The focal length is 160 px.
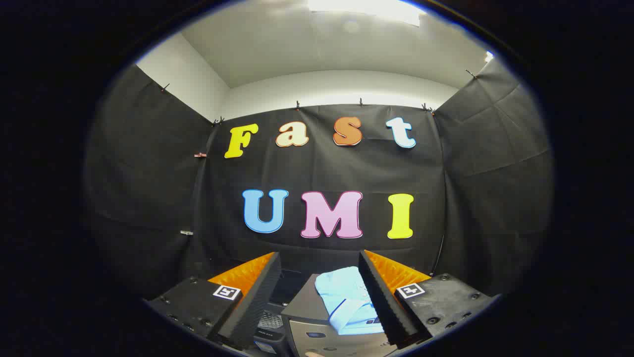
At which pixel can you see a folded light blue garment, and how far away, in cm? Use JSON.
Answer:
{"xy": [346, 300], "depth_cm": 31.0}

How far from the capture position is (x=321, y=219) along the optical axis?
0.93 meters

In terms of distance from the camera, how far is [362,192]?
947 mm

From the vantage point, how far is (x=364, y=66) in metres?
1.76

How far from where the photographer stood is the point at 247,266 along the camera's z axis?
112mm

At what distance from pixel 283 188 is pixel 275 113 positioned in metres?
0.78

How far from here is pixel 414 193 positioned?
90.2 cm

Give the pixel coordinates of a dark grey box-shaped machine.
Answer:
(302, 307)

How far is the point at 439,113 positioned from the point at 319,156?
1.23 m

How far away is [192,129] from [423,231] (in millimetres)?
2023

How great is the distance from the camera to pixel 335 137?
3.578 feet

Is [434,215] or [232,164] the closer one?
[434,215]

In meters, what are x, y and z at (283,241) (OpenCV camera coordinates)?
(-0.231, 0.392, 0.912)

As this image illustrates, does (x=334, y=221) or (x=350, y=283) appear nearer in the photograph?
(x=350, y=283)

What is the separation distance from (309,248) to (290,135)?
0.90m

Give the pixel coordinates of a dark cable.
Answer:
[438,256]

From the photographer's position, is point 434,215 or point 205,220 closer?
point 434,215

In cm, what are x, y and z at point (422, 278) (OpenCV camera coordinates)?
(6.9, 7.3, 7.6)

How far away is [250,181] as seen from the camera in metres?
1.06

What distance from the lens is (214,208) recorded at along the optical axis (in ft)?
3.40
